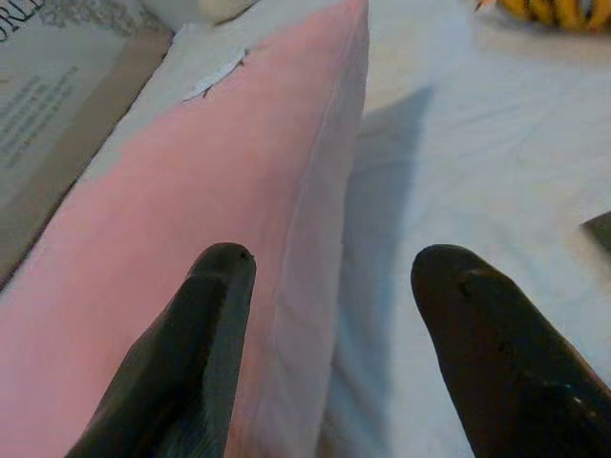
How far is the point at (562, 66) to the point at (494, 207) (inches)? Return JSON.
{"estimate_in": 5.2}

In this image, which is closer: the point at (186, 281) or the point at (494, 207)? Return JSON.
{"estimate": "point at (186, 281)"}

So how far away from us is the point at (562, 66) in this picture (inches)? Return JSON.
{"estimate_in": 11.3}

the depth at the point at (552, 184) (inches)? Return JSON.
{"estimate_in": 9.3}

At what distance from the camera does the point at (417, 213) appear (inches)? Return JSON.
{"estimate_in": 11.1}

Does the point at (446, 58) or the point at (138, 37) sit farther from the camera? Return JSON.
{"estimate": "point at (138, 37)"}

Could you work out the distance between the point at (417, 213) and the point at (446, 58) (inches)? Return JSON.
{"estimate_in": 7.4}

